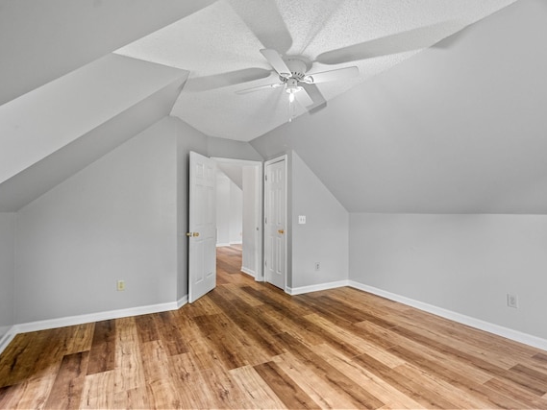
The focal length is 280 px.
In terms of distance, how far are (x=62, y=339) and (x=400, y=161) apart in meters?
3.93

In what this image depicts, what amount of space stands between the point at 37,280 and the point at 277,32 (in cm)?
331

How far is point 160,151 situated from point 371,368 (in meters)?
3.19

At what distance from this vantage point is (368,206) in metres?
4.23

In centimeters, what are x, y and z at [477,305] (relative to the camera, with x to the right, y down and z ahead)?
(219, 109, 305)

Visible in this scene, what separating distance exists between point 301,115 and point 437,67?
5.40ft

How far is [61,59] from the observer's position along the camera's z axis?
4.56ft

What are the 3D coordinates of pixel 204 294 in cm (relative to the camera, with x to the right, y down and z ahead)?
(-102, 131, 404)

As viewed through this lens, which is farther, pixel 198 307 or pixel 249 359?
pixel 198 307

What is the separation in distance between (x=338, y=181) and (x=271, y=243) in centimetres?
152

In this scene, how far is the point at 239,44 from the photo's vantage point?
200 cm

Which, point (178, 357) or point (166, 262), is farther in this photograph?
point (166, 262)

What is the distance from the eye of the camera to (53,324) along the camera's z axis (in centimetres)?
290

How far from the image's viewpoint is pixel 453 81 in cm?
215

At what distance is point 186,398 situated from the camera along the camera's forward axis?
1.84 metres

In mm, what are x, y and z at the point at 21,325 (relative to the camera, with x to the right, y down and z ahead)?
(-2565, 1231, 2768)

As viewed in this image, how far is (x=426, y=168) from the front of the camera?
9.82ft

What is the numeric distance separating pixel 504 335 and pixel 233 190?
7.71 meters

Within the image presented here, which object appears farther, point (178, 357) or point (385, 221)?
point (385, 221)

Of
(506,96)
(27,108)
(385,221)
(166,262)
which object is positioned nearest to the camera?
(27,108)

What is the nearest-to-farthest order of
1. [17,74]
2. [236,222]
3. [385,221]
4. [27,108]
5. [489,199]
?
[17,74]
[27,108]
[489,199]
[385,221]
[236,222]

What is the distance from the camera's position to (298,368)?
2.22m

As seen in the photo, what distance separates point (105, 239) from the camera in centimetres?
316
